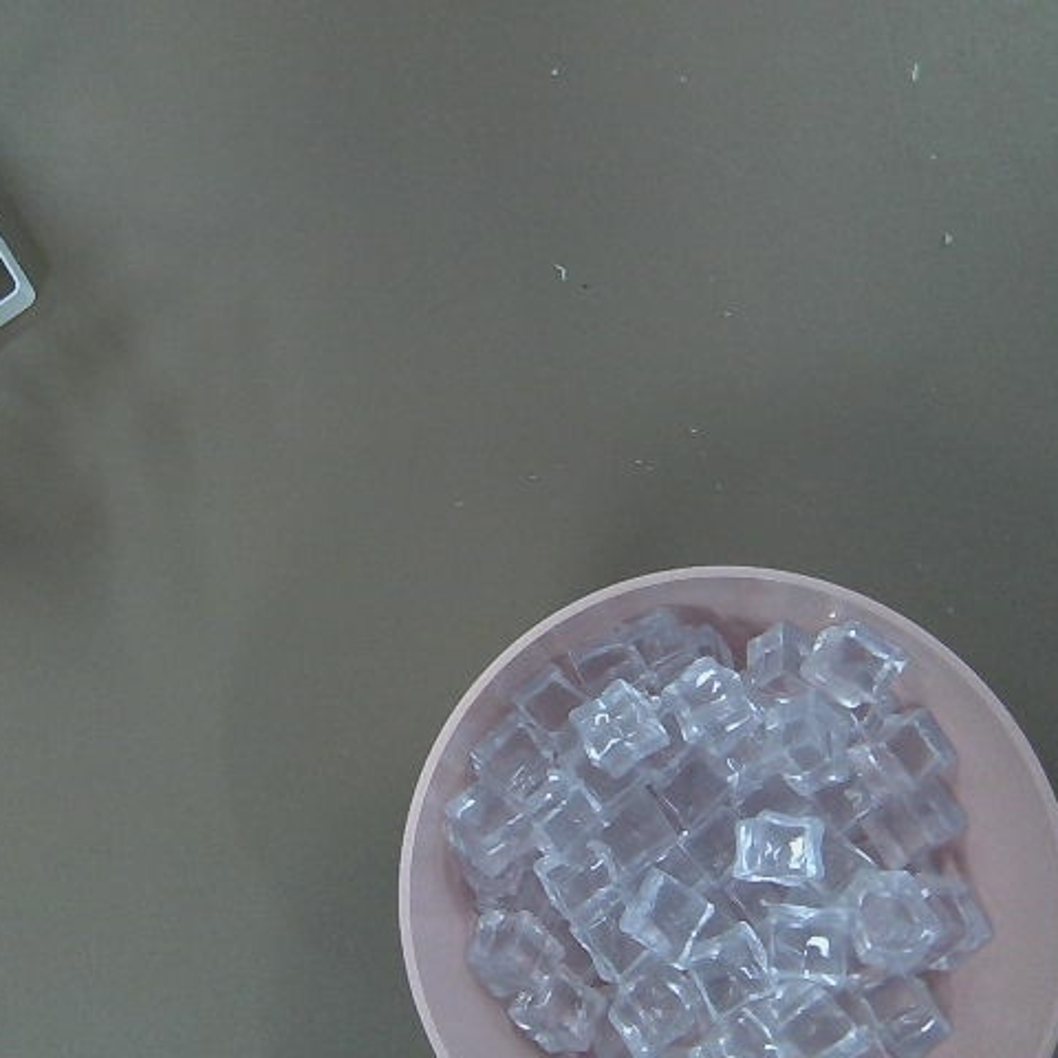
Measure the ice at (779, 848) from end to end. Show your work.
Real size ≈ 2.7 cm
Edges: (738, 846), (821, 851)
Size in the image = √((821 − 738)² + (851 − 846)²) = 83 px
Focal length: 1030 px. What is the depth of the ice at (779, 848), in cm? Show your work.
Depth = focal length × real size / size in the image = 1030 × 2.7 / 83 = 33.5 cm
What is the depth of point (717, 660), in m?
0.347
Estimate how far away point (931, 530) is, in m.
0.401
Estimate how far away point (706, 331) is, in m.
0.415
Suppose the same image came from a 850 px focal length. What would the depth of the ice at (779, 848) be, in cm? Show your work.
Depth = focal length × real size / size in the image = 850 × 2.7 / 83 = 27.7 cm
